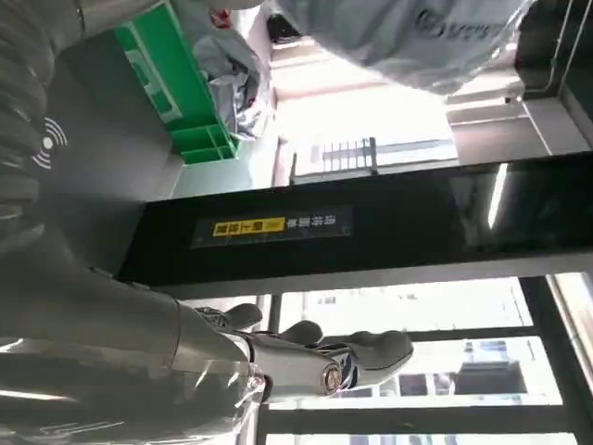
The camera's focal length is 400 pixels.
Q1. How far away from the viewer does the point at <403, 256> sit, in m?
A1. 0.435 meters

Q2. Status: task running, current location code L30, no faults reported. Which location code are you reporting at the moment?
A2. L30

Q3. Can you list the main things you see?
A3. Robot arm and hand, plastic crate, plastic bags, black bar with a label, windows

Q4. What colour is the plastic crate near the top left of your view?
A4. Green

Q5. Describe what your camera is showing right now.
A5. I see a grey robot arm and hand by a black bar with a yellow label, with a green crate, plastic bags and bright windows around it.

Q6. What's the depth of the green bin near <182, 87> in this frame, in m?
A6. 0.654 meters

